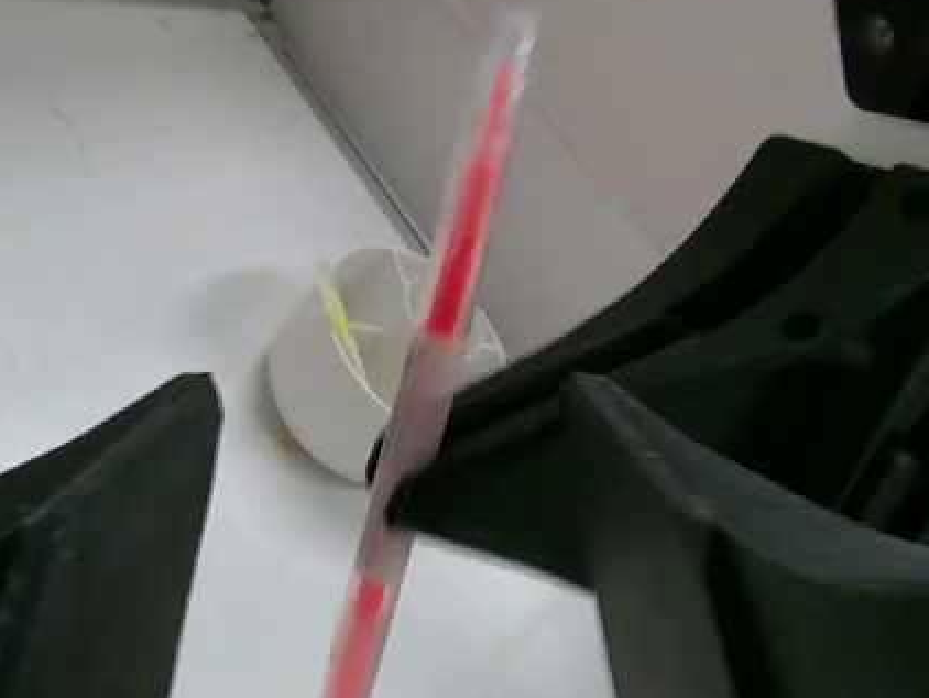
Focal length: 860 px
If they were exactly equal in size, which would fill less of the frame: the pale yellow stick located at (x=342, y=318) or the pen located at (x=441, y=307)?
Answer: the pale yellow stick
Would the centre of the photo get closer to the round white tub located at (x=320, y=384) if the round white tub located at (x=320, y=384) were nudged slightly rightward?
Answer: yes
